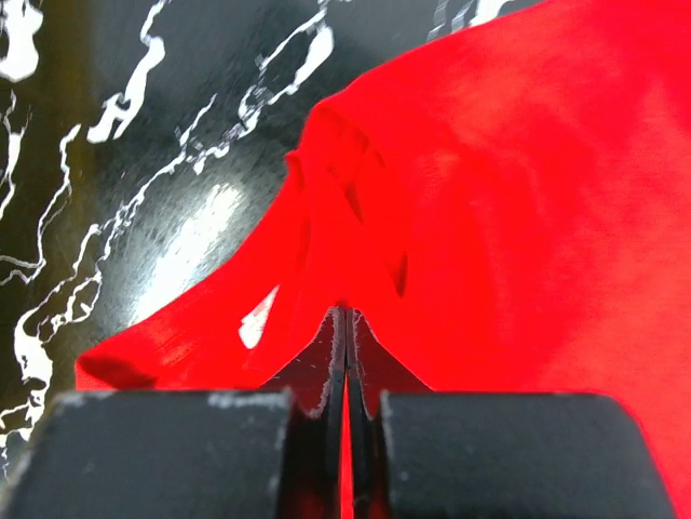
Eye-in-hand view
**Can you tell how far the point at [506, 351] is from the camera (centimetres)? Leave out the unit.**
19.6

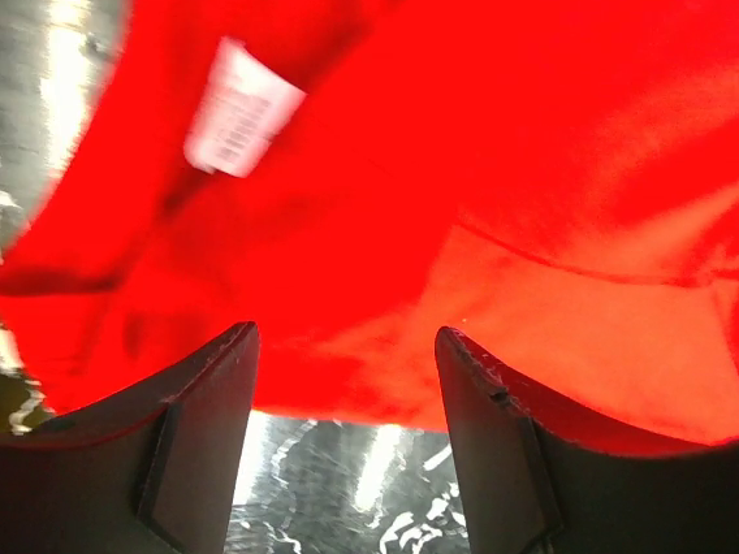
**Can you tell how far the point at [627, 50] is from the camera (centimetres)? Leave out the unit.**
14.7

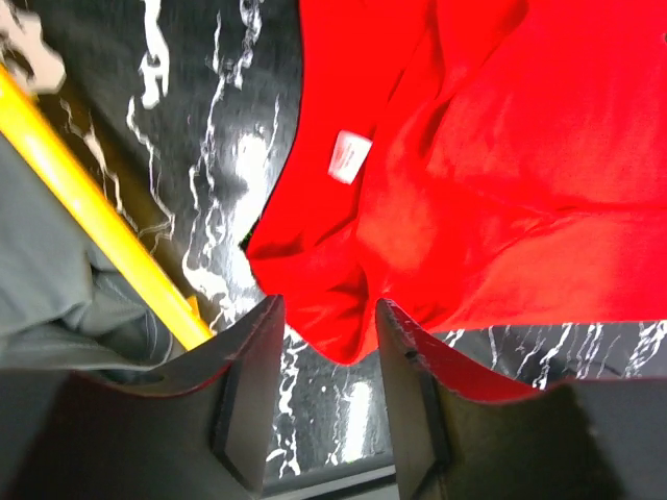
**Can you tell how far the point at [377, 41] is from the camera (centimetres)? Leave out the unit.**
23.6

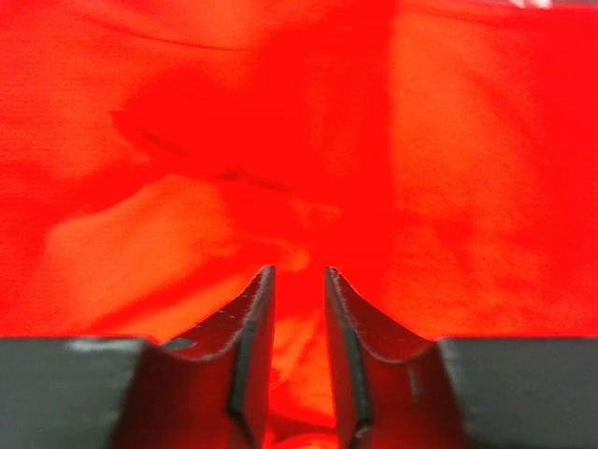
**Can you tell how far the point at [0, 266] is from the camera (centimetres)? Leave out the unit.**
22.4

